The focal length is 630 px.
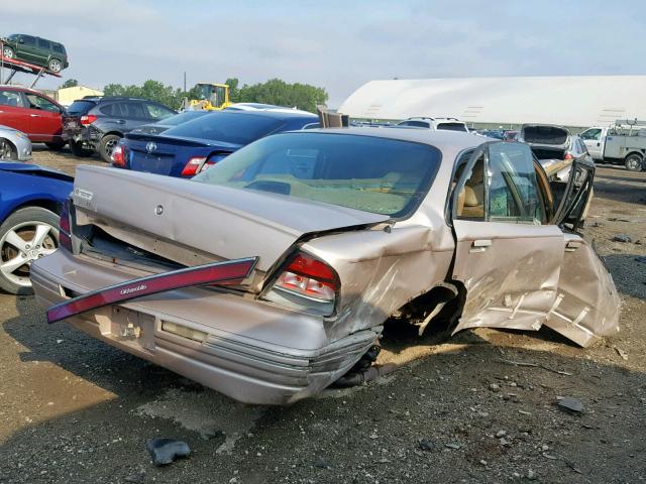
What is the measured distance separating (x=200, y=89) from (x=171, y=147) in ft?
95.8

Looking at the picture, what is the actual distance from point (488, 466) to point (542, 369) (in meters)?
1.54

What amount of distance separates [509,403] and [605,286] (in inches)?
67.8

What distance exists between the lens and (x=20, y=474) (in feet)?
8.64

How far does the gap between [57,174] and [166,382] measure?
251cm

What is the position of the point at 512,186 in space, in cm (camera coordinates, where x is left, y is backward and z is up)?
(-130, -435, 39)

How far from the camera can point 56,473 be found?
265 cm

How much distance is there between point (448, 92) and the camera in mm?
63375

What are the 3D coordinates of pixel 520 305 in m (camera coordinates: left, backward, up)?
(-1.33, -4.26, -0.43)

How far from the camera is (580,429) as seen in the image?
341 cm

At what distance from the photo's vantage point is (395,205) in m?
3.39

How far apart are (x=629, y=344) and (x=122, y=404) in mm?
3828

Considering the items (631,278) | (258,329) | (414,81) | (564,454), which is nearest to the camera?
(258,329)

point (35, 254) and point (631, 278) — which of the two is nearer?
point (35, 254)

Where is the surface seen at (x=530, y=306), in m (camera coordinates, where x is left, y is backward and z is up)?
(-1.43, -4.34, -0.44)

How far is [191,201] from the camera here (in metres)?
2.87

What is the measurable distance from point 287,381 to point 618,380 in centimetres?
267

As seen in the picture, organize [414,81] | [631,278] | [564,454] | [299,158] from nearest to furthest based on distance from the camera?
[564,454], [299,158], [631,278], [414,81]

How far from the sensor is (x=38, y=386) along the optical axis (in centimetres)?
344

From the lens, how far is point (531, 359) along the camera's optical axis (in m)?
4.45

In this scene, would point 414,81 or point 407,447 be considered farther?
point 414,81

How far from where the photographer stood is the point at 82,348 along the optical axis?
3969 millimetres

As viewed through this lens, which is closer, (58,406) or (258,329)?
(258,329)
